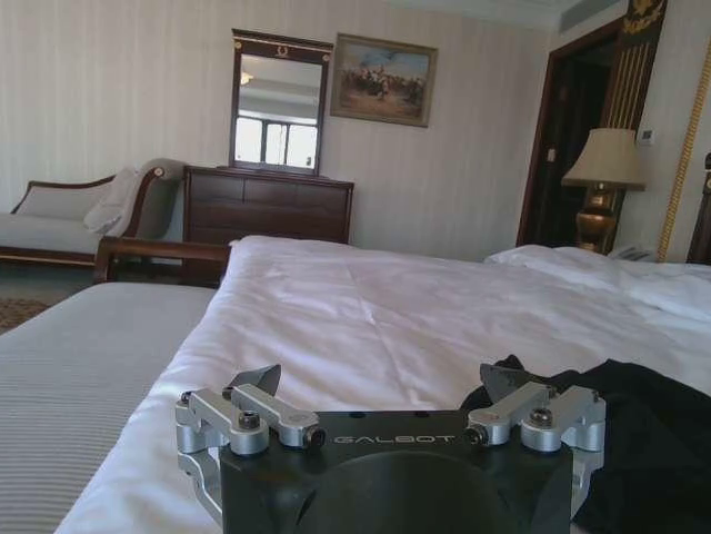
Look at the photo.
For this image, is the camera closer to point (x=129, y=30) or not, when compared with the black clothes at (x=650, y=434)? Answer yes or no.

No

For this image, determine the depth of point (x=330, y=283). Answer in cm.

It's about 103.1 cm away.

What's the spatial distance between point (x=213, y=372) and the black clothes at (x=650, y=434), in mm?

About 447 mm apart.

